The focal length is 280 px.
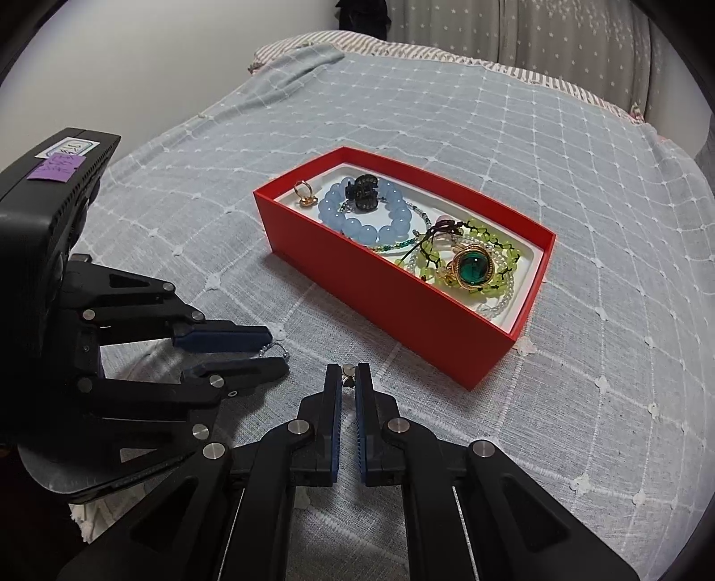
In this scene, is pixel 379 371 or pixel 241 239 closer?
pixel 379 371

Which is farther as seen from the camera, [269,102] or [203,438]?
[269,102]

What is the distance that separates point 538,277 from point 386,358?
9.4 centimetres

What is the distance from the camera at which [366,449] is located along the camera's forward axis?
0.234 feet

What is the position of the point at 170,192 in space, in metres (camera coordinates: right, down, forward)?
(-0.257, -0.157, 0.309)

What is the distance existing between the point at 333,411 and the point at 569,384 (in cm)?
14.7

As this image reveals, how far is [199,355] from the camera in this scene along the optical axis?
0.155 m

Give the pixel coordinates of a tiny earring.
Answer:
[347, 376]

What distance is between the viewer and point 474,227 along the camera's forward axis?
6.05 inches

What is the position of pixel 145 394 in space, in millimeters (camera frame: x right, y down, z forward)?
(-81, 37, 83)

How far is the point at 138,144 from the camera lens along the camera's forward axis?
62.4 cm

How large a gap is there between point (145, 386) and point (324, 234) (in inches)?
4.44

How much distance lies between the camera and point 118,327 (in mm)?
101

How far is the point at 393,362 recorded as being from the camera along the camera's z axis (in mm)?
150

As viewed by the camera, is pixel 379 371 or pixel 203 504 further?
pixel 379 371

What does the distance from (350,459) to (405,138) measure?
407 millimetres

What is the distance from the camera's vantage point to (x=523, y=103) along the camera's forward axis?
438 millimetres

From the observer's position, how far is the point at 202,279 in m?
0.194
